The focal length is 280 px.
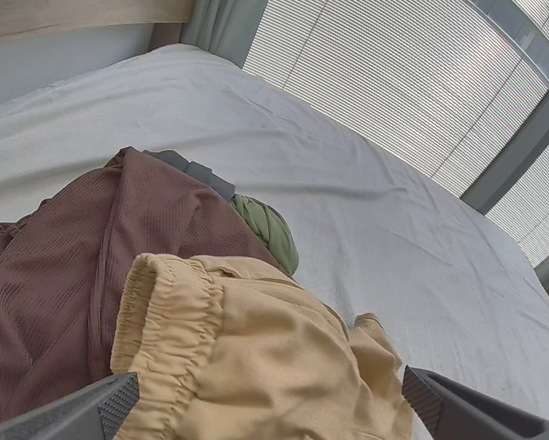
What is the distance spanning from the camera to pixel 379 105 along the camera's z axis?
1180 millimetres

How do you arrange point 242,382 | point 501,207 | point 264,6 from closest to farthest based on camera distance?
point 242,382
point 264,6
point 501,207

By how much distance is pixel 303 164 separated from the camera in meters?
0.625

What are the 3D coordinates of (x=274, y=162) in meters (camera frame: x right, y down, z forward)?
(0.001, -0.117, 0.568)

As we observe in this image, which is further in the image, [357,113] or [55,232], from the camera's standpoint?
[357,113]

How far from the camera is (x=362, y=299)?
398mm

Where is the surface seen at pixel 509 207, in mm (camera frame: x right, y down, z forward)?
(1263, -80, 1263)

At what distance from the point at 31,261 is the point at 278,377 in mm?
207

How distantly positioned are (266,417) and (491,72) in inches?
60.72

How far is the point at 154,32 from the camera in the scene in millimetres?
831

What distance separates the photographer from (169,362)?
0.098 metres

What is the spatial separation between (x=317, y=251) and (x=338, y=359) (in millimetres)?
306

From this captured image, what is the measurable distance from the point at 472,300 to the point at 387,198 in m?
0.328

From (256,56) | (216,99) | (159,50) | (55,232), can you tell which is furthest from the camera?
(256,56)

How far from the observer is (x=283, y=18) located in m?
1.011

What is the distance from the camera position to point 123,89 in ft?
1.688

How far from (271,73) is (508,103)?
113.3cm

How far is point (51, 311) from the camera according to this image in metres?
0.167

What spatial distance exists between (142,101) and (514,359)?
0.968 m

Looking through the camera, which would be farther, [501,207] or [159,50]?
[501,207]

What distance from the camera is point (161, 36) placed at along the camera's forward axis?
893 millimetres

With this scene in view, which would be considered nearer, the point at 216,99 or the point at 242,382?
the point at 242,382

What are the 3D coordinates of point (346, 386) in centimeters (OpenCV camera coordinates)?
(3.8, 8.6, 13.1)
